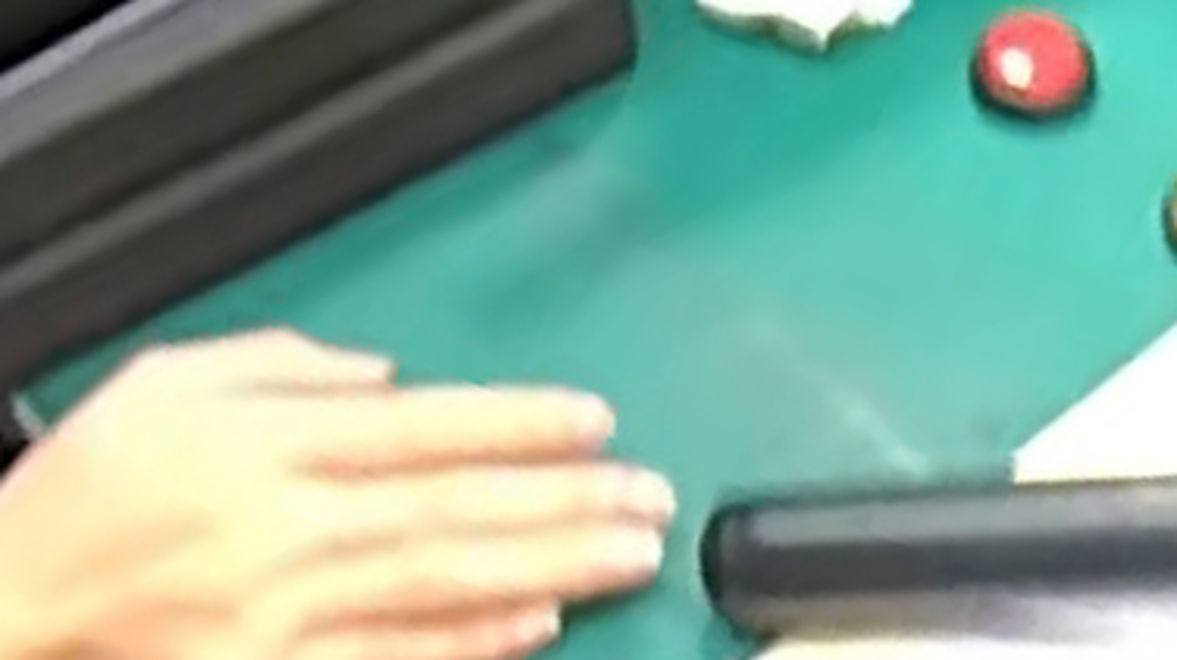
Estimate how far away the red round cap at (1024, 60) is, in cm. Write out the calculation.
Endpoints: (970, 66), (1095, 66)
True span ~ 3.2 cm
Apparent span = 1095 - 970 = 125 px
Focal length ~ 2390 px
Distance = focal length * true span / apparent span = 2390 * 3.2 / 125 = 61.2 cm
